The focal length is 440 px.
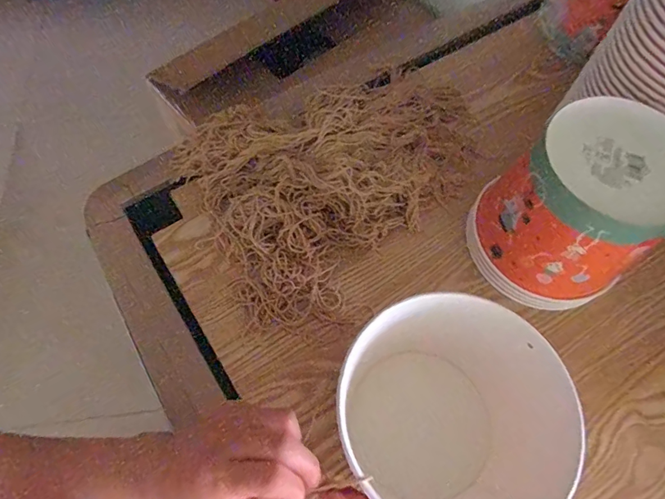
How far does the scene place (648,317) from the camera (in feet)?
1.56

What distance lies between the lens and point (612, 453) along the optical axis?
1.361 ft

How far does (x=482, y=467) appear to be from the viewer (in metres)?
0.39

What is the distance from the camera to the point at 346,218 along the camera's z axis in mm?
470

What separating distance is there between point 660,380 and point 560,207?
0.753 feet

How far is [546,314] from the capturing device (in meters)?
0.47

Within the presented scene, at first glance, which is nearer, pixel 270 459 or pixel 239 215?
pixel 270 459

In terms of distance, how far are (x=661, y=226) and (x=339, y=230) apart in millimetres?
280

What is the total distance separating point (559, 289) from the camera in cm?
44.3

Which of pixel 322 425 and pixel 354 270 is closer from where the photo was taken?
pixel 322 425

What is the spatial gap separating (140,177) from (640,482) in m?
0.61

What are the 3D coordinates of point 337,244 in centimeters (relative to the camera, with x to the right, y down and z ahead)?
(0.5, -0.5, 47.1)

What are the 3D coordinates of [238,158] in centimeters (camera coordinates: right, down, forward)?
(-10.6, -10.2, 48.7)

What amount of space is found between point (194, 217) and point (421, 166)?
0.27m

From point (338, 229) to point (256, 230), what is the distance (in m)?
0.09

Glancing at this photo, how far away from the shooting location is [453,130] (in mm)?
556

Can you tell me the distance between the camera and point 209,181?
1.624ft

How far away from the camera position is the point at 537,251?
0.41 meters

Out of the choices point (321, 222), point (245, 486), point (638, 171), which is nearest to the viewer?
point (245, 486)

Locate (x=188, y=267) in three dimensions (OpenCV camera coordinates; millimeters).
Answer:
(-157, 20, 474)

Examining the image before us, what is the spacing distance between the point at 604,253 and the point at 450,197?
0.19m

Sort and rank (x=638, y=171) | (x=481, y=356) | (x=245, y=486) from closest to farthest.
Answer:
(x=245, y=486)
(x=638, y=171)
(x=481, y=356)
